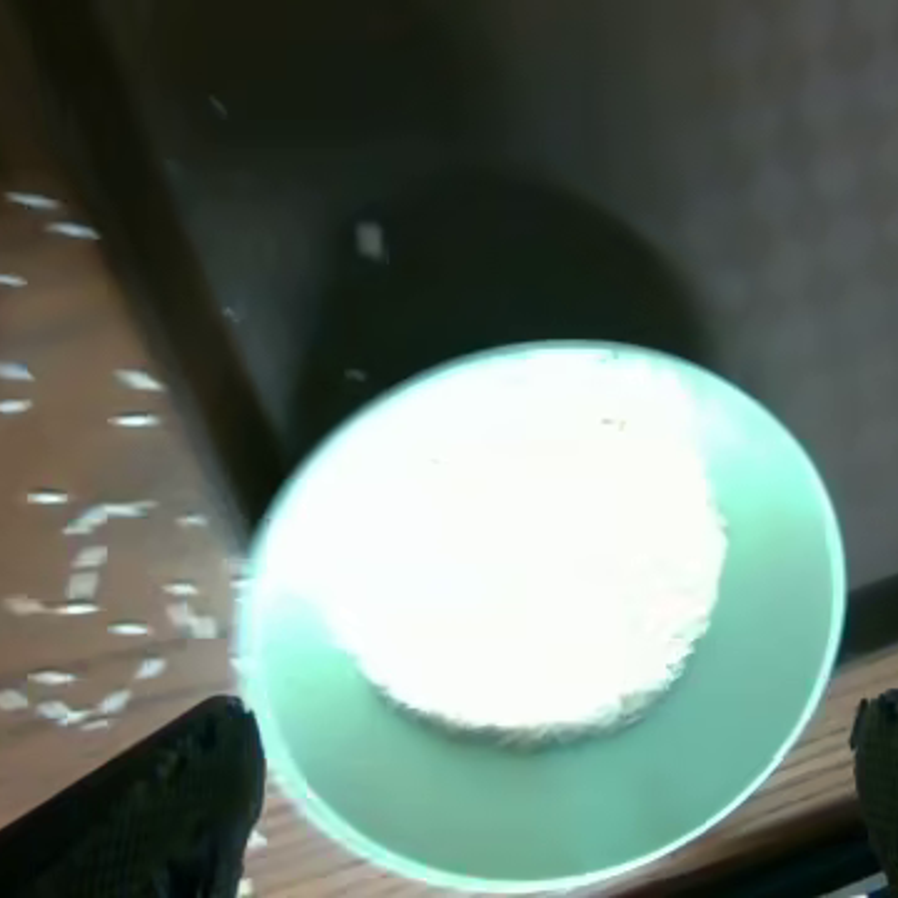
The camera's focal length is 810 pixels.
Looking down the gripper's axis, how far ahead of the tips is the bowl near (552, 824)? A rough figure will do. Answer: about 58 millimeters
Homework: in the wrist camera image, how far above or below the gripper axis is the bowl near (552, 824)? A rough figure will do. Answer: 86 millimeters down
